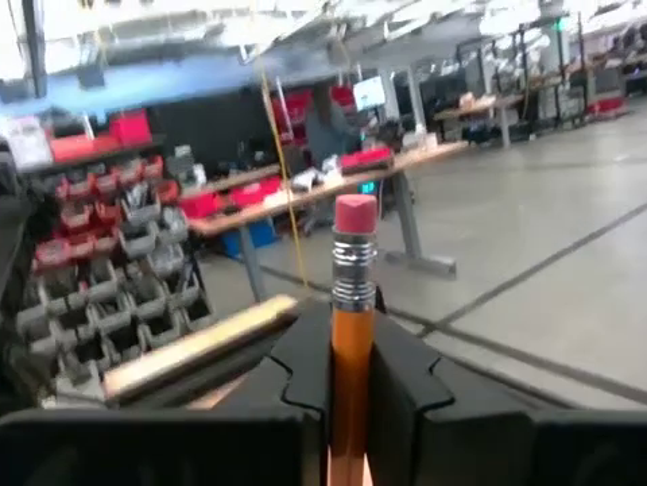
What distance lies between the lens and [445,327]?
85.82 inches

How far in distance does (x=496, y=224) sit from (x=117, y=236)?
108.41 inches

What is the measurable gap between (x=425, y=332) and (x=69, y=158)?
1.806 meters

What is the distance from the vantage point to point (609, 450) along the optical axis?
36 millimetres

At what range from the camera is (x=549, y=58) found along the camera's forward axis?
508.8 centimetres

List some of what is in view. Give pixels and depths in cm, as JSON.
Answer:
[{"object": "orange pencil", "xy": [352, 304], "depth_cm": 7.8}]

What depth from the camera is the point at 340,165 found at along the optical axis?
8.762ft

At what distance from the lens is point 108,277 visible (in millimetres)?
1897

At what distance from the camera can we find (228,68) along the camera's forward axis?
15.120 feet

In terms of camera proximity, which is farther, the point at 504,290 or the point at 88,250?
the point at 504,290

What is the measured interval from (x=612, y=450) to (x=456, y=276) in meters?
2.820

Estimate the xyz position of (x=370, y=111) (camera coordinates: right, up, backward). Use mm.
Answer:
(441, 1278, -4276)

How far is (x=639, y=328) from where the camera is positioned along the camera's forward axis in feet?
5.995

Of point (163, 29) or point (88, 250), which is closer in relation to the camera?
point (88, 250)

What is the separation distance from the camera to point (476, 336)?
2.029 m

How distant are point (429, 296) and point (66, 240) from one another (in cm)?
190.1

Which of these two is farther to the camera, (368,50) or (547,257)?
(368,50)

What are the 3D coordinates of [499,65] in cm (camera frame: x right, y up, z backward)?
(198.9, 201.9, -508.5)
